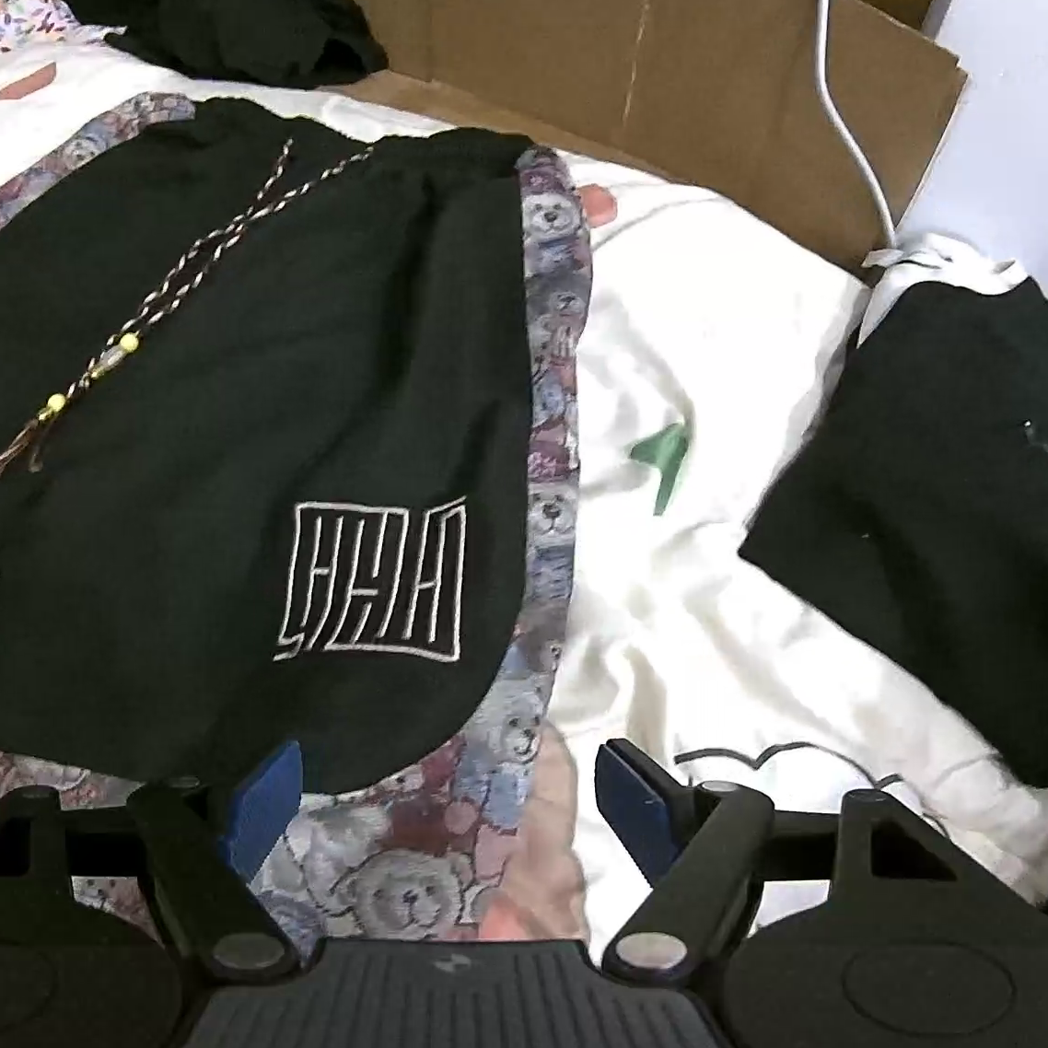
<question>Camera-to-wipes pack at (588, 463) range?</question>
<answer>This photo doesn't show any wipes pack.</answer>
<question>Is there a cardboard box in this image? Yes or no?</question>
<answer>yes</answer>
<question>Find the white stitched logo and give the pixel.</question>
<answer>(379, 584)</answer>
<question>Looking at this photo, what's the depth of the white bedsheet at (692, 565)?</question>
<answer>approximately 30.6 cm</answer>
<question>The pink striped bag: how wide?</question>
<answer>This photo doesn't show any pink striped bag.</answer>
